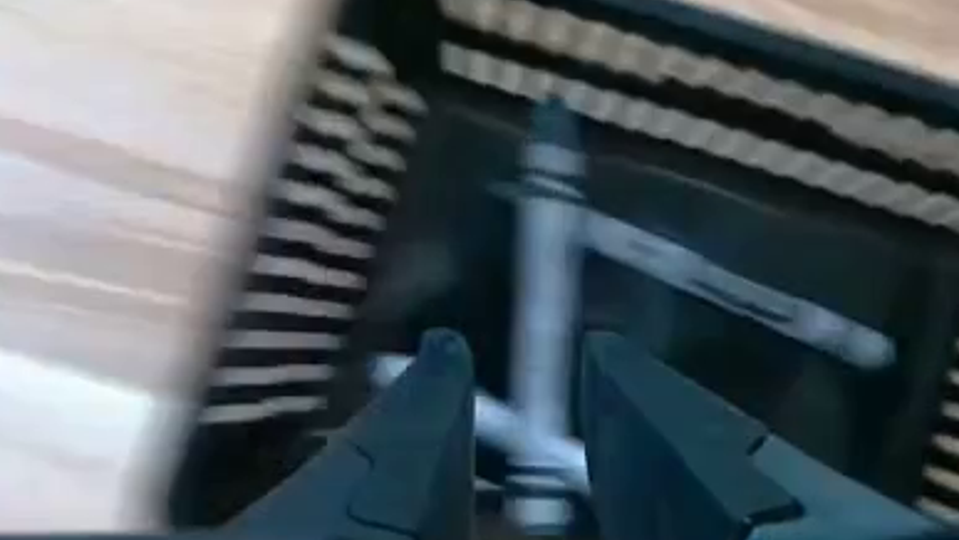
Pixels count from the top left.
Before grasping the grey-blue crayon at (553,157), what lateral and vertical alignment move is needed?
Right 0.009 metres; up 0.008 metres

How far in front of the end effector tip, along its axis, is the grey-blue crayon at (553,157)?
Around 0.073 metres

